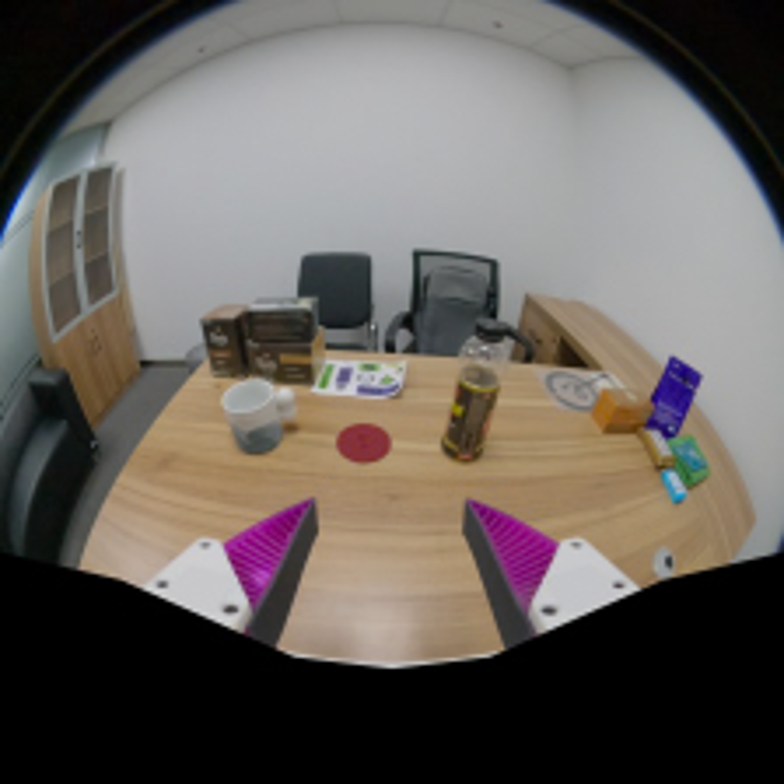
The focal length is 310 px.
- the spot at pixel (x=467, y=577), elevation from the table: 0.000m
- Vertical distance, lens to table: 0.363m
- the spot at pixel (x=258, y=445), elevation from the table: 0.020m
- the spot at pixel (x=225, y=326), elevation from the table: 0.131m
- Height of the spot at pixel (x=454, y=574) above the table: 0.000m
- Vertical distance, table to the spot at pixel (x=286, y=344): 0.095m
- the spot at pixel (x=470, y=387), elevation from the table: 0.137m
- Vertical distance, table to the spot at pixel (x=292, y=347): 0.089m
